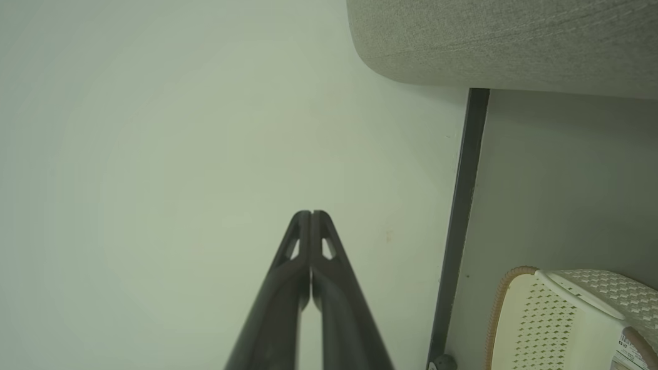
> Distance of the point at [372, 24] from the lens, in cm? Reply in plain English.
Close to 37.0cm.
> At what distance from the camera does the point at [162, 300] appear, in cm? Reply in plain English.
The camera is 67.9cm from the point at [162, 300].
> Camera-to-point at [83, 303] range, in cm? Reply in plain English.
The depth is 63.8cm.
> Please tell me the depth of the point at [483, 311] as seen from the camera. (in cm) Reply in plain English.
That's 70.9cm.
> Tell me the distance from the camera to the point at [534, 77]. (in cm) Reply in plain English.
Roughly 21.1cm from the viewpoint.
> The point at [162, 300] is how far from the point at [83, 303], in cm? Reply in plain English.
Somewhere around 16.4cm.
